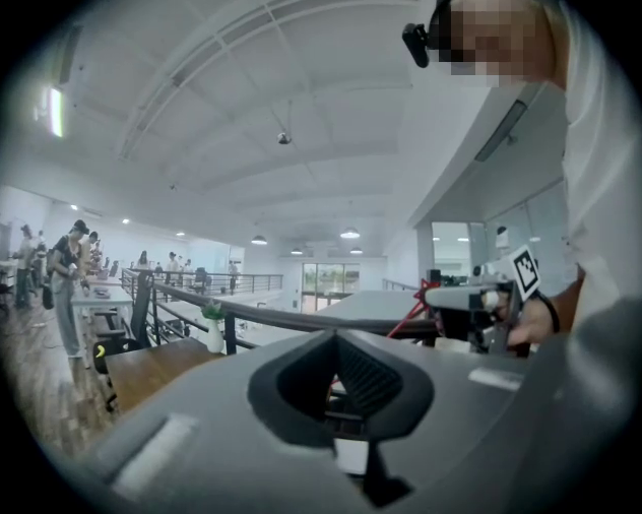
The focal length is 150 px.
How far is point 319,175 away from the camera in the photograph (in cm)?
340.1

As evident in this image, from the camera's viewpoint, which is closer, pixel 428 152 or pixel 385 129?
pixel 428 152

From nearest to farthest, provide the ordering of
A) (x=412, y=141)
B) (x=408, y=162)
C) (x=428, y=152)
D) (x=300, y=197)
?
(x=428, y=152) → (x=412, y=141) → (x=408, y=162) → (x=300, y=197)

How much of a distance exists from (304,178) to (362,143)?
5.407 ft

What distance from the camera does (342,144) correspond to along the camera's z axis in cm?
246.2

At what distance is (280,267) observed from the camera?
533.9 cm

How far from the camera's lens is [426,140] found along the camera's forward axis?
1208 mm

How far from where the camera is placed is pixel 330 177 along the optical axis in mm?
3470

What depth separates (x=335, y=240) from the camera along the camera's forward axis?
5.12 m

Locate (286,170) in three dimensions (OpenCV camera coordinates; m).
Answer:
(-0.784, -1.986, 3.191)

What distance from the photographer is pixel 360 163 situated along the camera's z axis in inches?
114.59

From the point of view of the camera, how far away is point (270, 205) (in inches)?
182.35

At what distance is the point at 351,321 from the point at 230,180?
14.505 feet

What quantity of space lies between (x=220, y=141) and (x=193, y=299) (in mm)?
2921

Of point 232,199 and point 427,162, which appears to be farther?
point 232,199

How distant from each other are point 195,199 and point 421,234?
5.85m

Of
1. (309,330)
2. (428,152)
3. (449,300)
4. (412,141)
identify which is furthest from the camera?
(412,141)

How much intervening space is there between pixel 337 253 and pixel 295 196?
229.1 cm

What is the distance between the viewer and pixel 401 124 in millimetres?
1826

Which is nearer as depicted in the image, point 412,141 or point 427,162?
point 427,162

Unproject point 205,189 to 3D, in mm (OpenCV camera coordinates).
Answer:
(-3412, -1990, 3713)

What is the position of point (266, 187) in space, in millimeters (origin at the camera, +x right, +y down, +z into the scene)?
(-1507, -1924, 3907)

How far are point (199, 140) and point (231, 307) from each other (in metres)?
3.25
